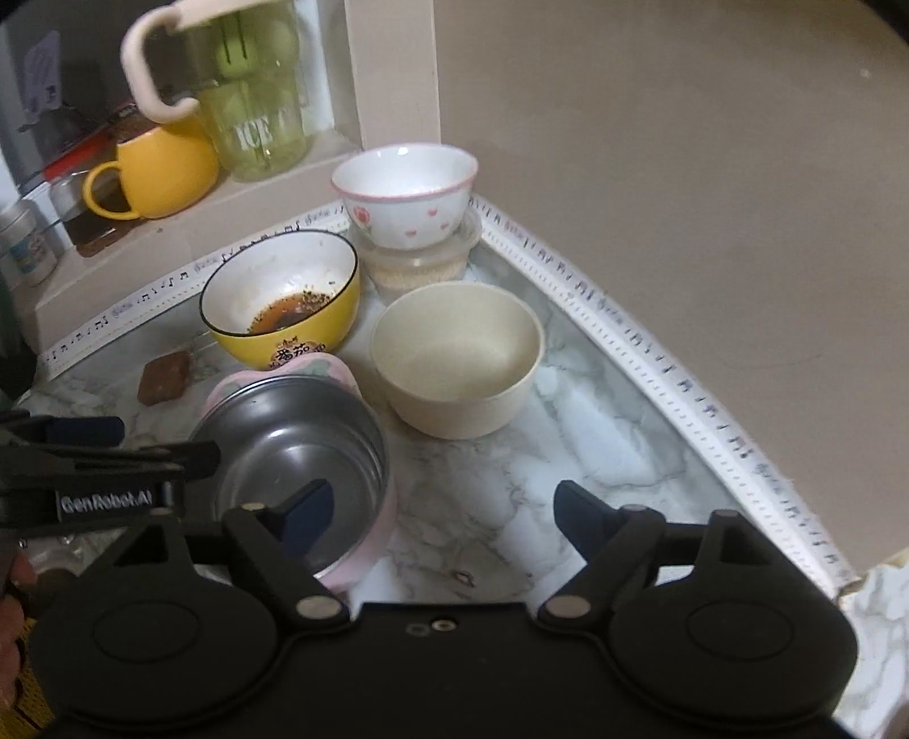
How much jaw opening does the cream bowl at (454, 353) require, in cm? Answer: My estimate is 11.2 cm.
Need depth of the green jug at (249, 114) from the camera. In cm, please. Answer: The depth is 27.0 cm.
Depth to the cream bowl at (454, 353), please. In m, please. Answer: The depth is 0.338 m.
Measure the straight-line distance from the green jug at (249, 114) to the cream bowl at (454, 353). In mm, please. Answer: 269 mm or so.
